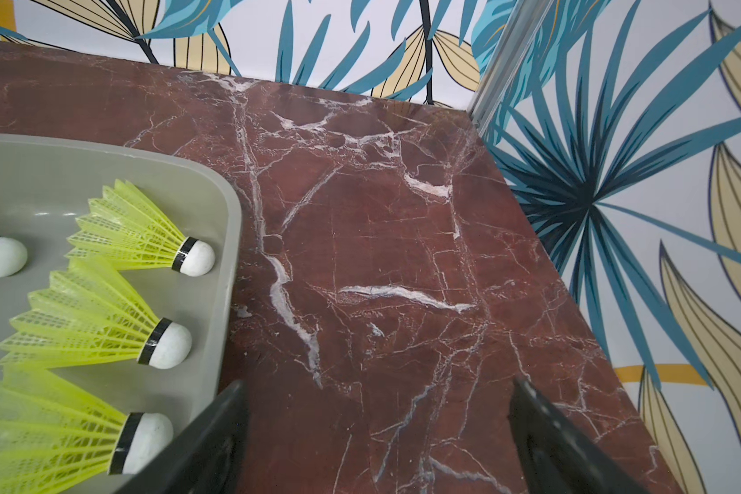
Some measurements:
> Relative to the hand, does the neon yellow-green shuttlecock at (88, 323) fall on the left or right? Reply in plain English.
The neon yellow-green shuttlecock at (88, 323) is positioned to the gripper's left.
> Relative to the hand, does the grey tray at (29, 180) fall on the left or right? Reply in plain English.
The grey tray at (29, 180) is positioned to the gripper's left.
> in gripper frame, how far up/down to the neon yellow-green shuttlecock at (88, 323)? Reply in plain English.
The up/down move of the end effector in its own frame that lines it up with the neon yellow-green shuttlecock at (88, 323) is 1.2 in down.
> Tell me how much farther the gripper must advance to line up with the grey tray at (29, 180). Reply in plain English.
The along-axis distance from the fingertips to the grey tray at (29, 180) works out to 5.8 in.
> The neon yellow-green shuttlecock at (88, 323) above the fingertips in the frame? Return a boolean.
True.
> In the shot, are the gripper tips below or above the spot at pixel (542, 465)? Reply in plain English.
In the shot, the gripper tips are above the spot at pixel (542, 465).
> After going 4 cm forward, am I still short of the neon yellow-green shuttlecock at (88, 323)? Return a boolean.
true
